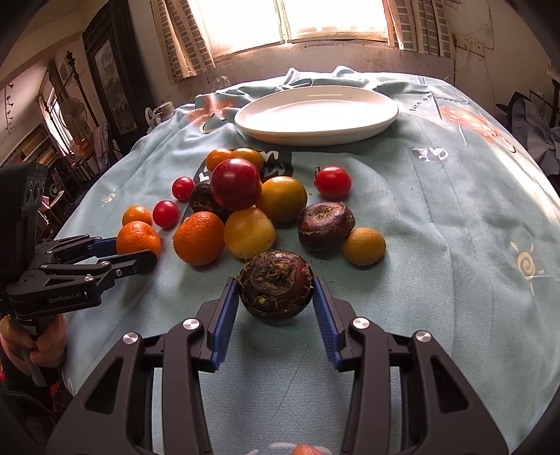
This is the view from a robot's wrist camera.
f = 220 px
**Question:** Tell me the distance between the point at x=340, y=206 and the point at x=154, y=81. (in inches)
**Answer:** 71.1 in

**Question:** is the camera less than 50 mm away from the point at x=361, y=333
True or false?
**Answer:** False

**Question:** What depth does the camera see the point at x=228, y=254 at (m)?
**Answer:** 0.169 m

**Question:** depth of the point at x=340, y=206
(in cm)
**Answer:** 14.6 cm

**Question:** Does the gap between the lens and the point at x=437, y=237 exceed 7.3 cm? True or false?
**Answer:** True

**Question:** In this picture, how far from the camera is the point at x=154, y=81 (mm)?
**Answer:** 1161 mm

